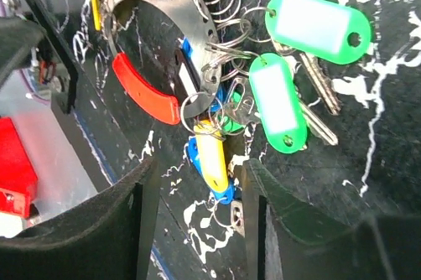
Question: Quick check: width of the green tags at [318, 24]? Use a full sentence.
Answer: Width-wise, the green tags at [318, 24] comes in at 0.9 inches.

